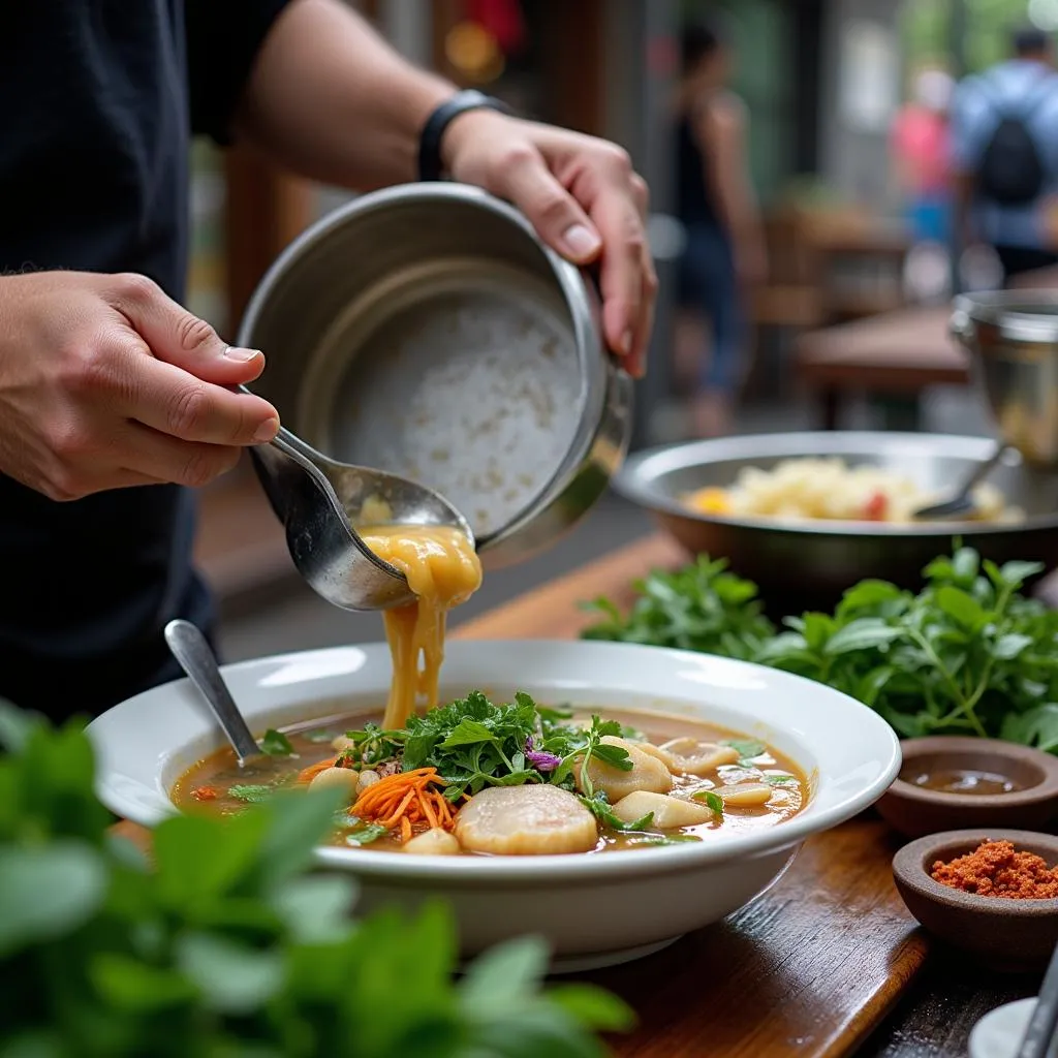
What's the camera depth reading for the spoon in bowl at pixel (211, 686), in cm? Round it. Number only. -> 86
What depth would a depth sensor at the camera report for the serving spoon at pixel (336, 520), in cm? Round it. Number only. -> 83
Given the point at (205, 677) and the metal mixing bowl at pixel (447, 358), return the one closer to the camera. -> point at (205, 677)
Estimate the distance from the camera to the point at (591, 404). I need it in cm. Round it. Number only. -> 94
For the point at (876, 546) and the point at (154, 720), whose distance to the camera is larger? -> point at (876, 546)
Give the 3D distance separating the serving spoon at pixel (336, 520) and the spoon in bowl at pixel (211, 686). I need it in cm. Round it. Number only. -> 9
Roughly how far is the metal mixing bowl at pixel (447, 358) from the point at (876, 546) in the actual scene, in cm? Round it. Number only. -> 23
